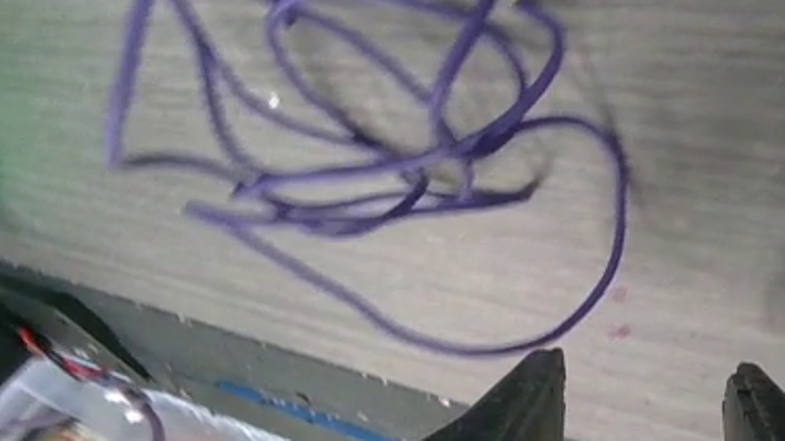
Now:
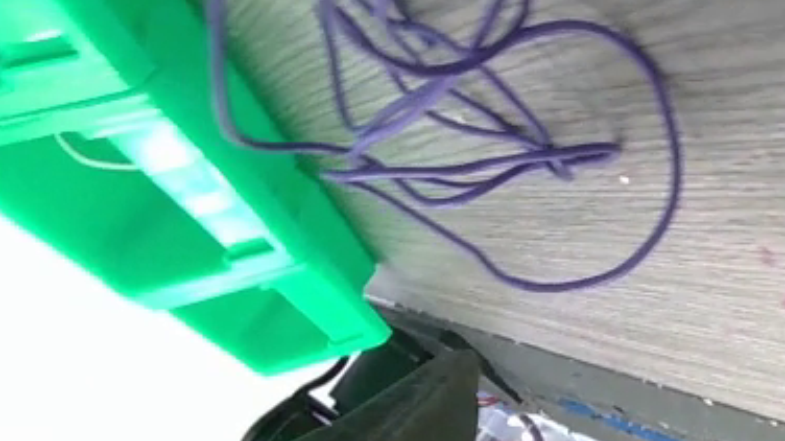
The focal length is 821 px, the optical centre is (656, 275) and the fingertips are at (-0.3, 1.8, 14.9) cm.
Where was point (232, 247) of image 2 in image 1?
out of view
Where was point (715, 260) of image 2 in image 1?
[553, 288]
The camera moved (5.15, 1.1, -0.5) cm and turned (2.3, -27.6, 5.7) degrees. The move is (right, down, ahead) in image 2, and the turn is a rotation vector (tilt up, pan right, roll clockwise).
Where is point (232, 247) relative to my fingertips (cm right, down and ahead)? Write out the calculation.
Same point in image 1: out of view, so can't triangulate
Depth by eye ≈ 29.6 cm
Right of the camera = (x - centre x) × depth / focal length = (232 - 656) × 29.6 / 821 = -15.3 cm
Down from the camera = (y - centre y) × depth / focal length = (247 - 275) × 29.6 / 821 = -1.0 cm
From the fingertips = (right, down, depth) - fingertips = (-15.3, -1.0, 29.6) - (-0.3, 1.8, 14.9) = (-15.0, -2.8, 14.7) cm
Would the fingertips close on that exact spot? no
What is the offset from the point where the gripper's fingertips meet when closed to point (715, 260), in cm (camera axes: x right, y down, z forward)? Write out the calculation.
Same point in image 1: (553, 288)
Lens distortion: small
With the camera's turn undone = (553, 288) rotated by (-2.3, 27.6, -5.7) degrees = (965, 313)
Parallax in x = 965 - 715 = 250 px
Pixels from centre = 965 - 656 = 309 px
Depth = (focal length × move right - pixels from centre × move ahead) / parallax = (821 × 5.15 - 309 × (-0.5)) / 250 = (4228.15 - (-154.5)) / 250 = 4382.65 / 250 = 17.5 cm
Right of the camera = (x - centre x) × depth / focal length = (715 - 656) × 17.5 / 821 = 1.3 cm
Down from the camera = (y - centre y) × depth / focal length = (260 - 275) × 17.5 / 821 = -0.3 cm
From the fingertips = (right, down, depth) - fingertips = (1.3, -0.3, 17.5) - (-0.3, 1.8, 14.9) = (1.6, -2.1, 2.6) cm
Would the fingertips close on that exact spot? no
